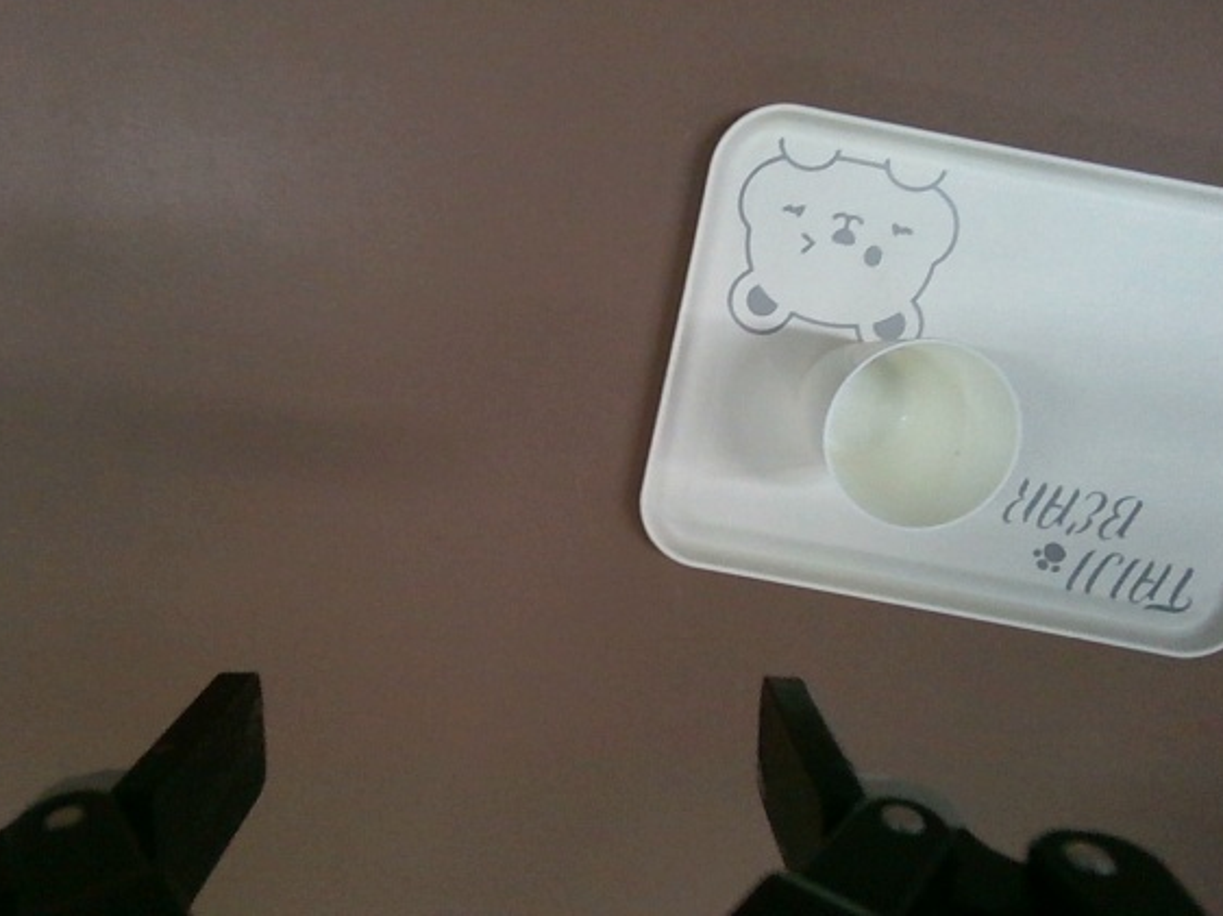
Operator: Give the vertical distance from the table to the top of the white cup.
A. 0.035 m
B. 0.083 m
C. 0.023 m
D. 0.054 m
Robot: A.
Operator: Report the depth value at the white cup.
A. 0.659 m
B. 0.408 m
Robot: B.
